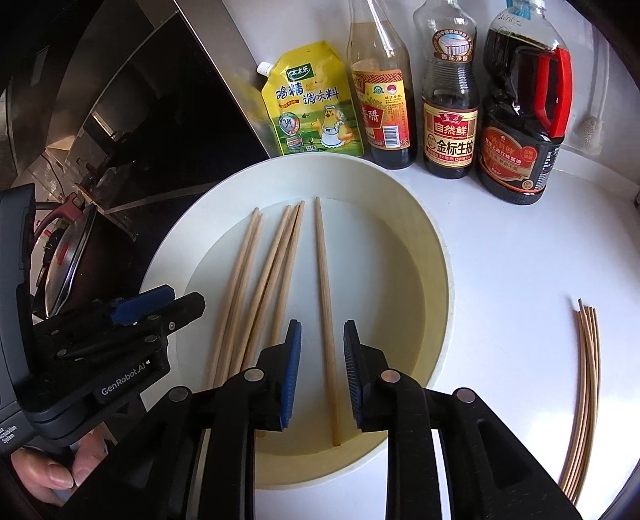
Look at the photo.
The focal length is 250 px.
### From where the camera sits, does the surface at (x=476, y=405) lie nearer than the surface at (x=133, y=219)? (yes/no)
Yes.

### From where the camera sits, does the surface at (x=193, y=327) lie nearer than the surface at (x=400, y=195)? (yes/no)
No.

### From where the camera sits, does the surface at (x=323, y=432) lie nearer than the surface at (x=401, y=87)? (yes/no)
Yes.

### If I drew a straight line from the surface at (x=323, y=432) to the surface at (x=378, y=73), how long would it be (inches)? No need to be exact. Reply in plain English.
Going straight from the surface at (x=323, y=432) to the surface at (x=378, y=73) covers 12 inches.

